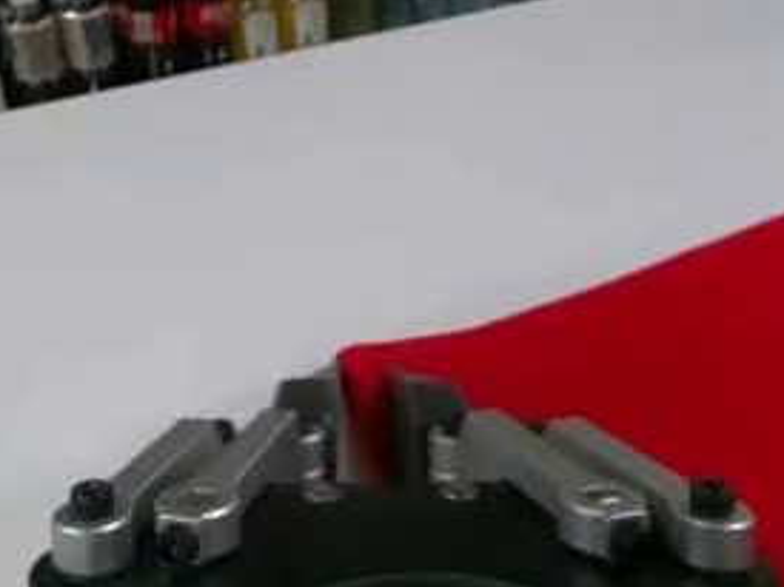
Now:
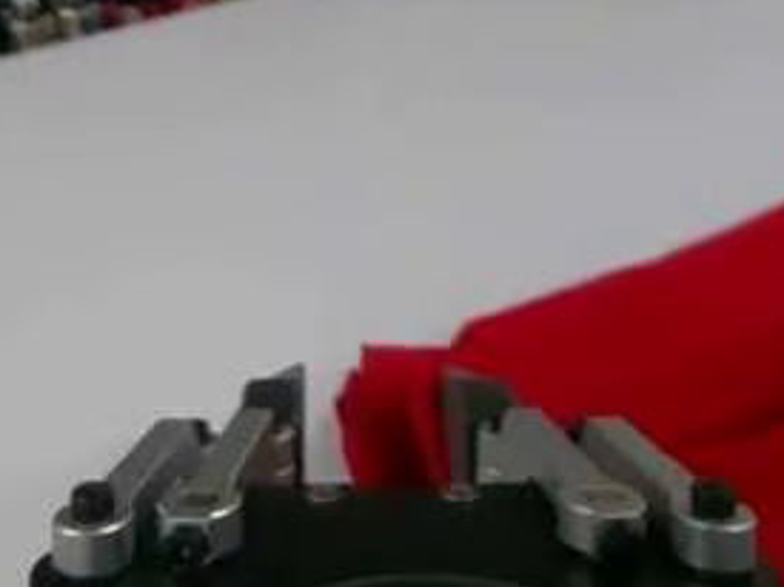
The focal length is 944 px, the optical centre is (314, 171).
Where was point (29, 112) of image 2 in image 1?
[24, 213]
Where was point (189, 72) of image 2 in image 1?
[254, 163]
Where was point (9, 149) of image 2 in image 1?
out of view
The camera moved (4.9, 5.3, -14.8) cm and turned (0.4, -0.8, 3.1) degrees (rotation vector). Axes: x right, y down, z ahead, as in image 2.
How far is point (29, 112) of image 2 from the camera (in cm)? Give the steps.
In image 1: (24, 213)
Lens distortion: small
Without the rotation = (24, 213) rotated by (-0.4, 0.8, -3.1) degrees = (41, 235)
Parallax in y = 235 − 112 = 123 px
Pixels from centre = 235 − 171 = 64 px
Depth = (focal length × move down − pixels from centre × move ahead) / parallax = (944 × 5.3 − 64 × (-14.8)) / 123 = (5003.2 − (-947.2)) / 123 = 5950.4 / 123 = 48.4 cm
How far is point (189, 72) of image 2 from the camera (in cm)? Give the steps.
In image 1: (254, 163)
Lens distortion: small
Without the rotation = (254, 163) rotated by (-0.4, 0.8, -3.1) degrees = (267, 172)
Parallax in y = 172 − 72 = 100 px
Pixels from centre = 172 − 171 = 1 px
Depth = (focal length × move down − pixels from centre × move ahead) / parallax = (944 × 5.3 − 1 × (-14.8)) / 100 = (5003.2 − (-14.8)) / 100 = 5018 / 100 = 50.2 cm
